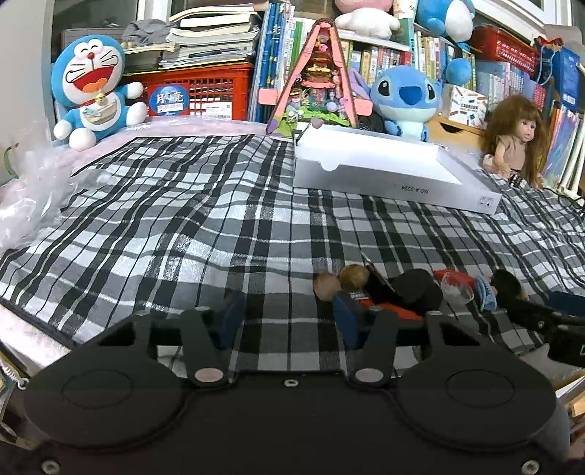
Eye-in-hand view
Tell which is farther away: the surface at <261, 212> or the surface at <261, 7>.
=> Probably the surface at <261, 7>.
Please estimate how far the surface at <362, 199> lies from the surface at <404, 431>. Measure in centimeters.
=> Somewhere around 27.8 cm.
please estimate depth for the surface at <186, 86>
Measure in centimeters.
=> Its depth is about 52.3 cm.
